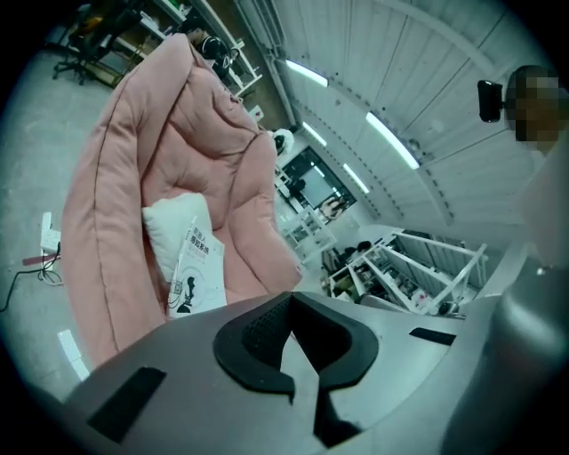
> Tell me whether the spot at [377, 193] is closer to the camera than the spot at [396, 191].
no
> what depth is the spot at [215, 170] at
0.43 m
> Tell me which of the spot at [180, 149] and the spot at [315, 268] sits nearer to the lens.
the spot at [180, 149]
